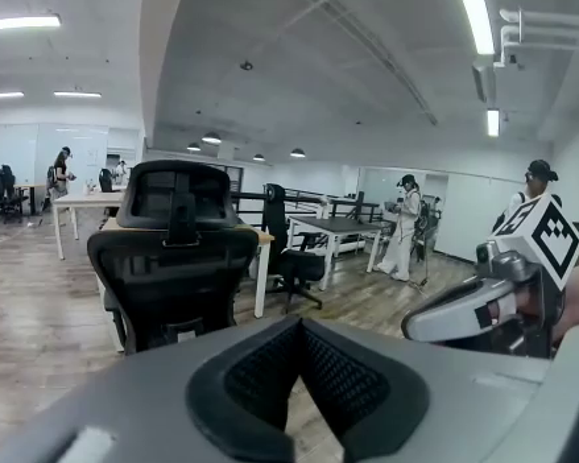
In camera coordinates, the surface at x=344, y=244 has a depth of 385.6 centimetres.
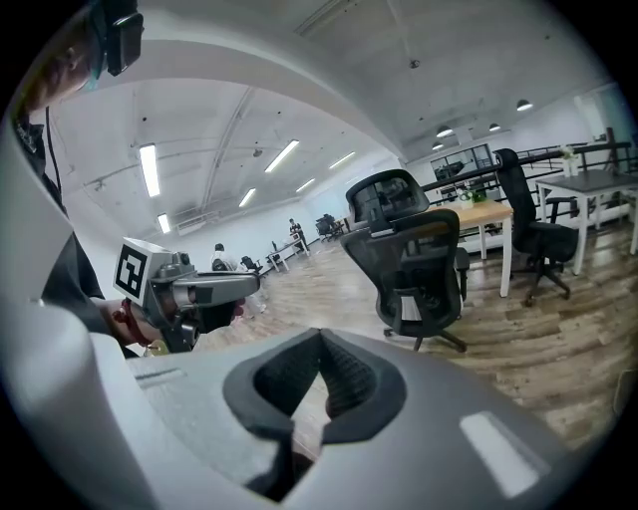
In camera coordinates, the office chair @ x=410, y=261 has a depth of 60.0 centimetres.
